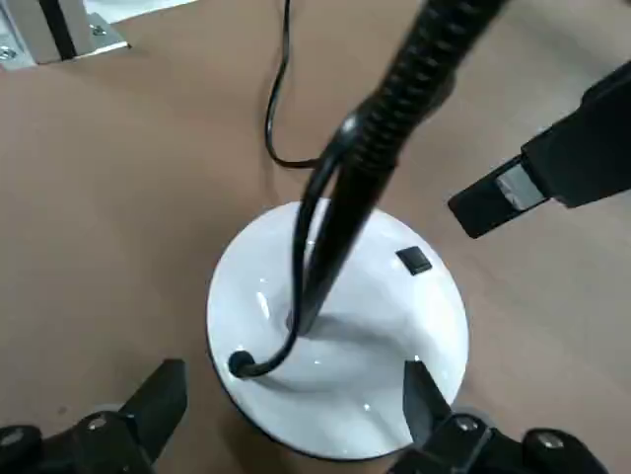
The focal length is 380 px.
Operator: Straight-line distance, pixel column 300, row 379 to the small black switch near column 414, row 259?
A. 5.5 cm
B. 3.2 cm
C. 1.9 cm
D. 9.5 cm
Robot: D. 9.5 cm
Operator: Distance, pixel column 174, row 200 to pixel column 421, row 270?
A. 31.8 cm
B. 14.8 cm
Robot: B. 14.8 cm
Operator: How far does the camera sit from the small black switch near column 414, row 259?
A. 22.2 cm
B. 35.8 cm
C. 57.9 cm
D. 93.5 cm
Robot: A. 22.2 cm
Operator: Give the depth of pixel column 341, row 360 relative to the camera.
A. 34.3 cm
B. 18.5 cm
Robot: B. 18.5 cm
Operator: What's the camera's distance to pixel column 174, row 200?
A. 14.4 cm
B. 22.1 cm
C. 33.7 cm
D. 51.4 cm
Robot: B. 22.1 cm
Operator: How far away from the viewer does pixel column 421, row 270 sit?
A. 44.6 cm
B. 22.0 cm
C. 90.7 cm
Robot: B. 22.0 cm
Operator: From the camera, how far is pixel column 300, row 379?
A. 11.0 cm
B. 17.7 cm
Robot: B. 17.7 cm
